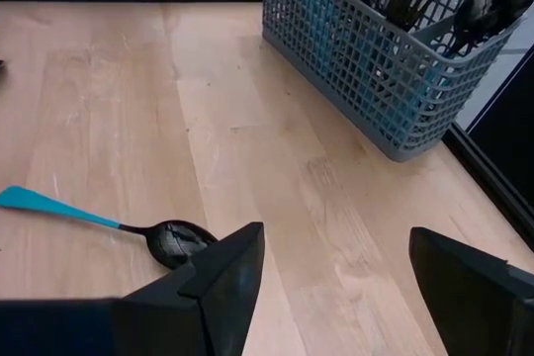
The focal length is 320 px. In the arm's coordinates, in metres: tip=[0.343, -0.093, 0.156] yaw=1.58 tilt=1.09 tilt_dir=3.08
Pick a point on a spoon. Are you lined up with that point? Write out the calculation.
Spoon: at (178, 238)
Where the gripper would land if it went straight down: (295, 353)
Error right in the image ≈ -0.097 m
Error up in the image ≈ 0.074 m
Image right, in the arm's axes = (cos(yaw), sin(yaw)) = (cos(1.58), sin(1.58)) = (-0.009, 1.000)
Image up, in the arm's axes = (-sin(yaw), cos(yaw)) = (-1.000, -0.009)
Move = error right × image right + error up × image up = -0.097 × (-0.009, 1.000) + 0.074 × (-1.000, -0.009) = (-0.073, -0.098) m
Goal = tip + move = (0.343, -0.093) + (-0.073, -0.098) = (0.270, -0.191) m
Distance to move = √((-0.073)² + (-0.098)²) = 0.122 m
Lined up (within 0.02 m)? 0.122 ≥ 0.02, so no
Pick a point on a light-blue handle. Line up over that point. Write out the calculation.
Light-blue handle: at (17, 198)
Where the gripper would land if it went straight down: (295, 353)
Error right in the image ≈ -0.233 m
Error up in the image ≈ 0.102 m
Image right, in the arm's axes = (cos(yaw), sin(yaw)) = (cos(1.58), sin(1.58)) = (-0.009, 1.000)
Image up, in the arm's axes = (-sin(yaw), cos(yaw)) = (-1.000, -0.009)
Move = error right × image right + error up × image up = -0.233 × (-0.009, 1.000) + 0.102 × (-1.000, -0.009) = (-0.100, -0.234) m
Goal = tip + move = (0.343, -0.093) + (-0.100, -0.234) = (0.243, -0.327) m
Distance to move = √((-0.100)² + (-0.234)²) = 0.254 m
Lined up before moving (within 0.02 m)? 0.254 ≥ 0.02, so no
